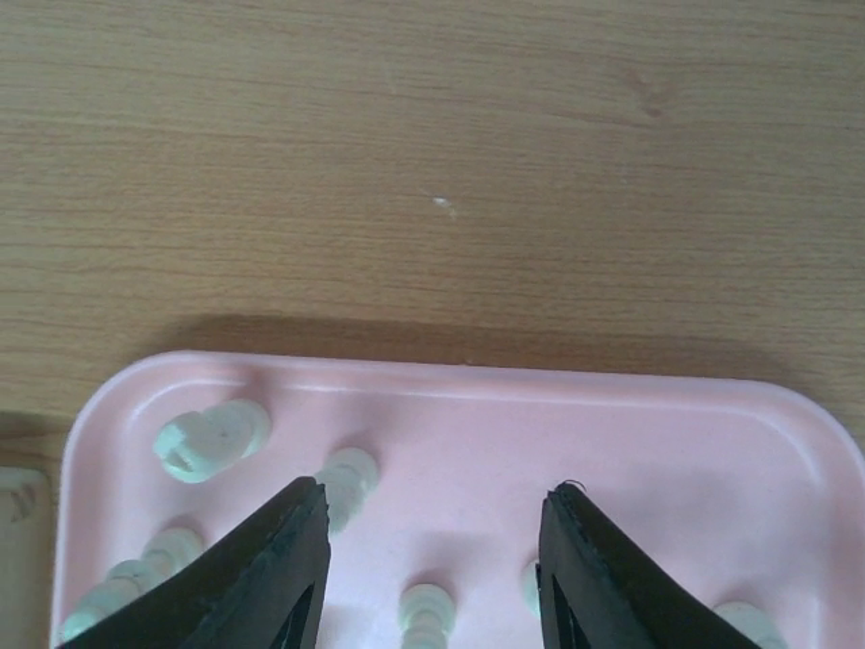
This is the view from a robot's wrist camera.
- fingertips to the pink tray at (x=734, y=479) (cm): 10.3
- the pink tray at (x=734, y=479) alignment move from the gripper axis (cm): 8.5 right, 3.4 down
